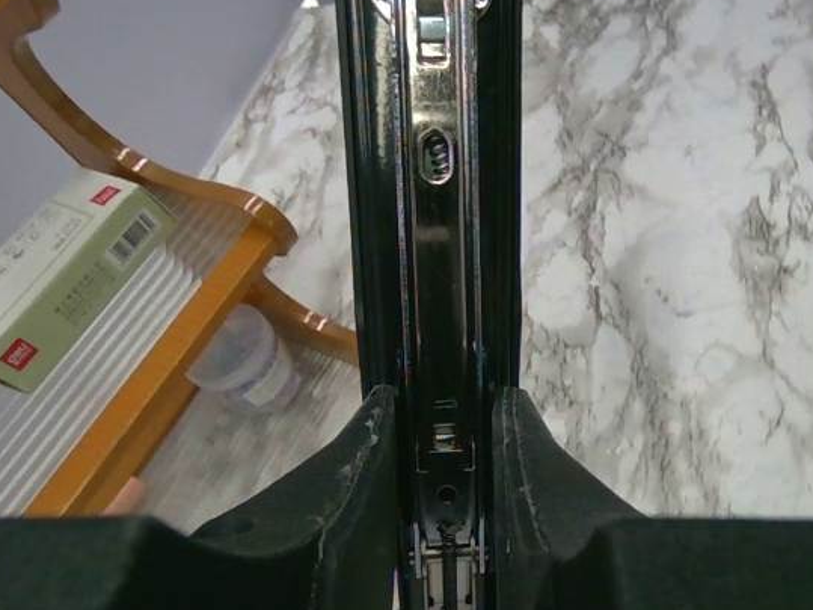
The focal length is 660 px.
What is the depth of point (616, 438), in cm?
39.0
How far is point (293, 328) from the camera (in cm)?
44.6
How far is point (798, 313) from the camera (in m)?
0.402
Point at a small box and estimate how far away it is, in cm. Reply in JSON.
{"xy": [15, 317], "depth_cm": 29.9}
